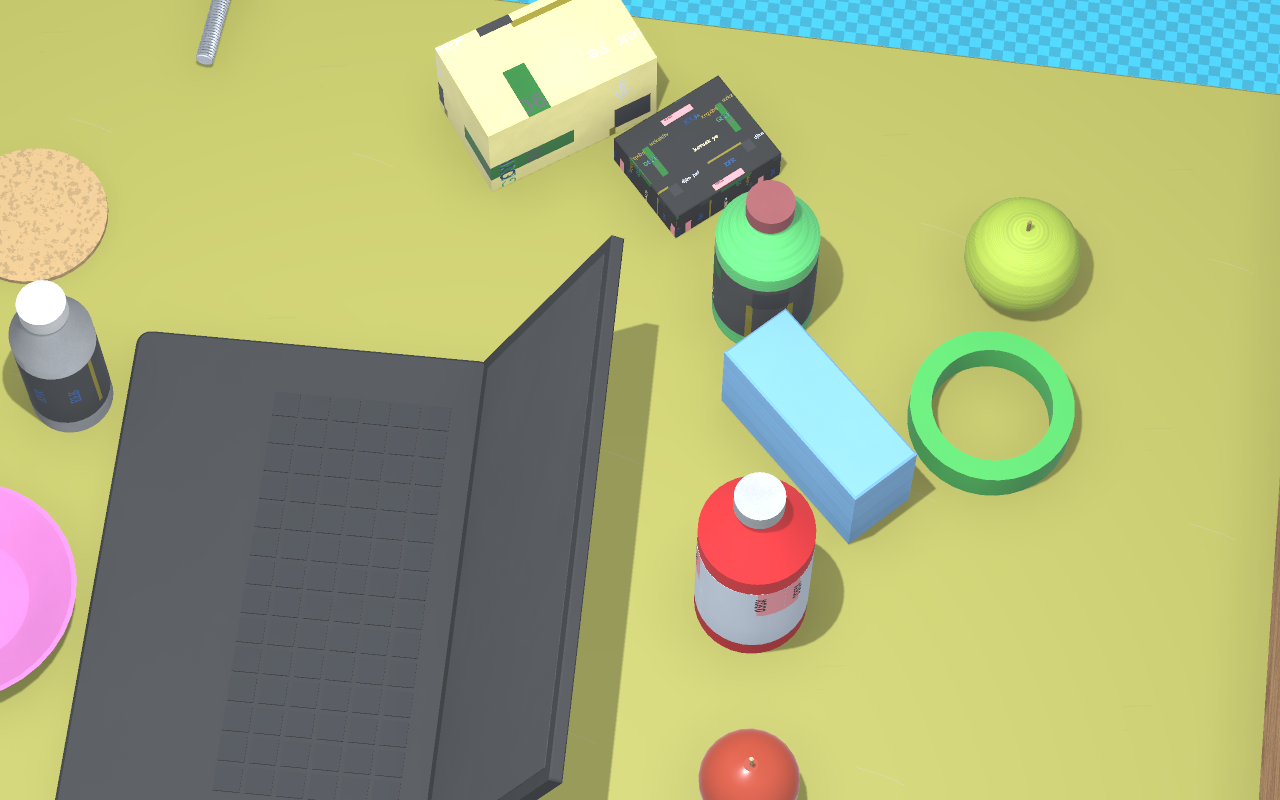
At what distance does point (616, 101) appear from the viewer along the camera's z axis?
2.222 m

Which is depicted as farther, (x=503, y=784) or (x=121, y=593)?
(x=121, y=593)

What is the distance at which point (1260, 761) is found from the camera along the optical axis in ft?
6.828

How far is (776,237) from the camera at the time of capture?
209.2 centimetres

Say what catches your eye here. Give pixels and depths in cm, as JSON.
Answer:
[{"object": "bottle", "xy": [764, 259], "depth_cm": 209.9}]

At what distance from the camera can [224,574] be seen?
2.116 metres

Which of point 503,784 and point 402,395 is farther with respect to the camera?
point 402,395

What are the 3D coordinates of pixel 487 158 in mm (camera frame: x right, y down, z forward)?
(-97, -154, 2207)

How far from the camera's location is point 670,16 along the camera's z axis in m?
3.155

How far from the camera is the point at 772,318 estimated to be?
212.5cm

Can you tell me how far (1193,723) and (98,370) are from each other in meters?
0.703

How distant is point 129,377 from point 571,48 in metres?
0.350

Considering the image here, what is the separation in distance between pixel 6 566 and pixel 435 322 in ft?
1.018

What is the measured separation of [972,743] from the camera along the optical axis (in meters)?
2.085

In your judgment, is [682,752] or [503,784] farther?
[682,752]

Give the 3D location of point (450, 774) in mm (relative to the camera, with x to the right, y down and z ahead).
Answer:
(-111, 220, 2025)

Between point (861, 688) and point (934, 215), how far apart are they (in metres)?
0.330

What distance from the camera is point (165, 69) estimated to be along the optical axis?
227.9cm
